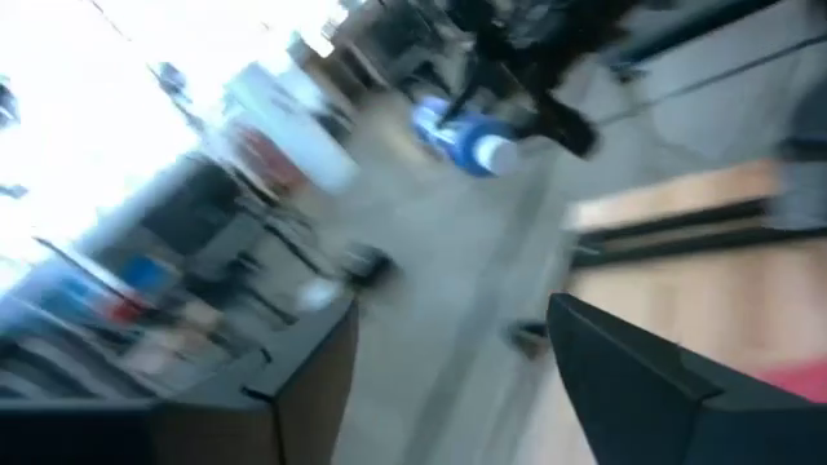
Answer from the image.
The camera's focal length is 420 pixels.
| camera range to the blue bottle located at 472,141 | 0.35 m |
| the white flip cap located at 498,155 physical width | 0.04 m |
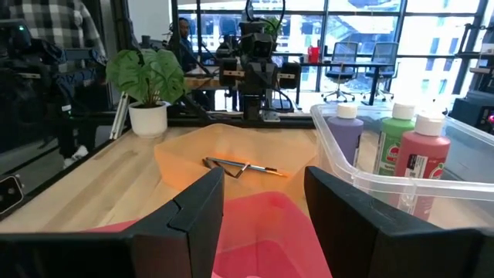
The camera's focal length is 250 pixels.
| camera range to the pink-red bottle located at 424,149 | 0.29 m |
| the leafy green plant located at 144,73 physical width | 0.17 m |
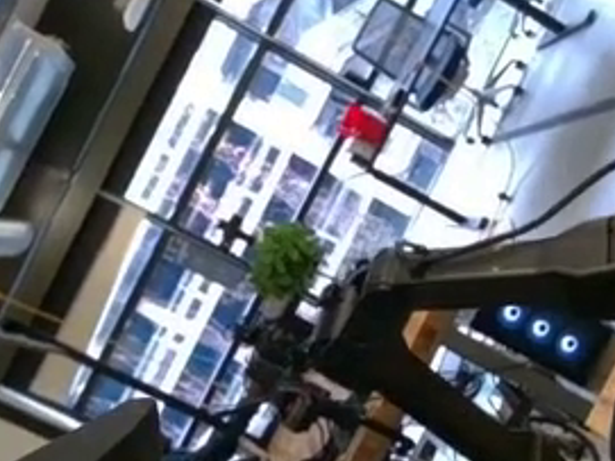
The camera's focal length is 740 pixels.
| camera range to the leafy green plant located at 287,248 | 1.90 m |
